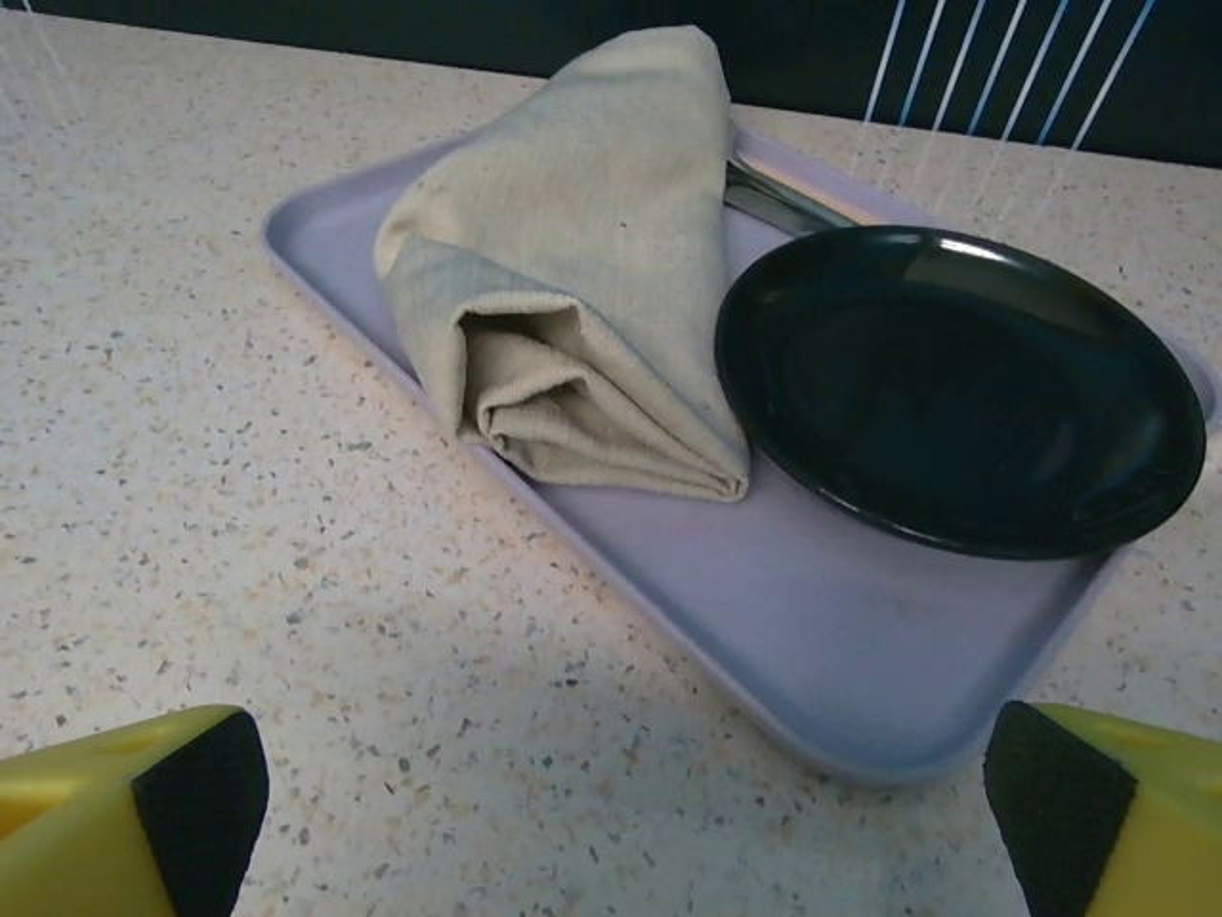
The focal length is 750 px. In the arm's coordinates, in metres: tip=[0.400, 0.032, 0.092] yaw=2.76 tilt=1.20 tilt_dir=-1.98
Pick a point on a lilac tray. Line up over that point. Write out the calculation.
Lilac tray: pixel (871, 648)
Spot straight below the gripper: (599, 901)
Error right in the image: about 0.070 m
Error up in the image: about 0.057 m
Image right, in the arm's axes = (cos(yaw), sin(yaw)) = (cos(2.76), sin(2.76)) = (-0.928, 0.372)
Image up, in the arm's axes = (-sin(yaw), cos(yaw)) = (-0.372, -0.928)
Move = error right * image right + error up * image up = 0.070 * (-0.928, 0.372) + 0.057 * (-0.372, -0.928) = (-0.086, -0.027) m
Goal = tip + move = (0.400, 0.032) + (-0.086, -0.027) = (0.314, 0.005) m
Distance to move = sqrt((-0.086)^2 + (-0.027)^2) = 0.090 m
Lined up before the move (within 0.02 m)? 0.090 >= 0.02, so no
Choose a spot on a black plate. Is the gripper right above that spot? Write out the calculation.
Black plate: pixel (930, 377)
Spot straight below the gripper: (599, 901)
Error right in the image: about 0.111 m
Error up in the image: about 0.154 m
Image right, in the arm's axes = (cos(yaw), sin(yaw)) = (cos(2.76), sin(2.76)) = (-0.928, 0.372)
Image up, in the arm's axes = (-sin(yaw), cos(yaw)) = (-0.372, -0.928)
Move = error right * image right + error up * image up = 0.111 * (-0.928, 0.372) + 0.154 * (-0.372, -0.928) = (-0.160, -0.102) m
Goal = tip + move = (0.400, 0.032) + (-0.160, -0.102) = (0.240, -0.070) m
Distance to move = sqrt((-0.160)^2 + (-0.102)^2) = 0.190 m
Lined up (within 0.02 m)? 0.190 >= 0.02, so no
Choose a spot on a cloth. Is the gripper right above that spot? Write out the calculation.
Cloth: pixel (548, 262)
Spot straight below the gripper: (599, 901)
Error right in the image: about -0.021 m
Error up in the image: about 0.197 m
Image right, in the arm's axes = (cos(yaw), sin(yaw)) = (cos(2.76), sin(2.76)) = (-0.928, 0.372)
Image up, in the arm's axes = (-sin(yaw), cos(yaw)) = (-0.372, -0.928)
Move = error right * image right + error up * image up = -0.021 * (-0.928, 0.372) + 0.197 * (-0.372, -0.928) = (-0.054, -0.191) m
Goal = tip + move = (0.400, 0.032) + (-0.054, -0.191) = (0.346, -0.159) m
Distance to move = sqrt((-0.054)^2 + (-0.191)^2) = 0.198 m
Lined up (within 0.02 m)? 0.198 >= 0.02, so no
